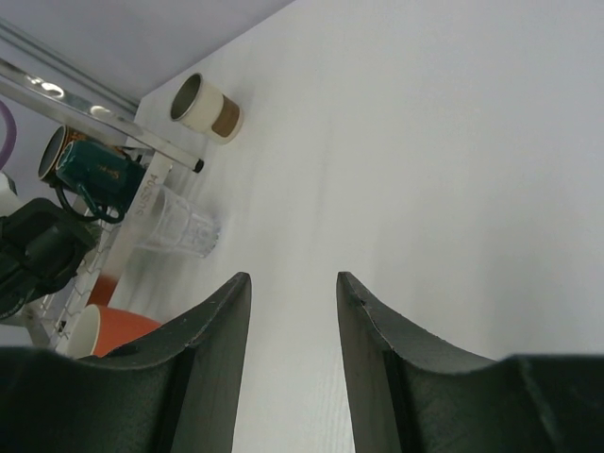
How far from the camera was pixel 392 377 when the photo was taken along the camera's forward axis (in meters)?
0.064

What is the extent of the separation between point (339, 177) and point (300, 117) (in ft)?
0.411

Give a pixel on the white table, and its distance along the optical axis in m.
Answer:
[454, 190], 0.298 m

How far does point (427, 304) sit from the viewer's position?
0.281 metres

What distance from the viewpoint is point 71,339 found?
450 mm

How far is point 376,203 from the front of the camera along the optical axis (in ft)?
1.133

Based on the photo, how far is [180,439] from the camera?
0.066 metres

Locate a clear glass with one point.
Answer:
(179, 229)

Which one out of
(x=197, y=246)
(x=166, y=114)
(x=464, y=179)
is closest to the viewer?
(x=464, y=179)

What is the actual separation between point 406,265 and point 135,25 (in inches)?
27.41

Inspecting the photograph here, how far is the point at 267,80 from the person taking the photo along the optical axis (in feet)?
1.808

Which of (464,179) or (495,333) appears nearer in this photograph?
(495,333)

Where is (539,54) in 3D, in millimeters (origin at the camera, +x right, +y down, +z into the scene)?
(189, -139, 290)

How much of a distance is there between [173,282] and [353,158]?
1.047ft

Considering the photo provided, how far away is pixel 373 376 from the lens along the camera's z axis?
0.079m

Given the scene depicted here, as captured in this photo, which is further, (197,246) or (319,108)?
(197,246)

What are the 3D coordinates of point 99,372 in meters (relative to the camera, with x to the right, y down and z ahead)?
(-0.023, 0.016, 0.041)

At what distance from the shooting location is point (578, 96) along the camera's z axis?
10.26 inches

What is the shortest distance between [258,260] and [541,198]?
283mm
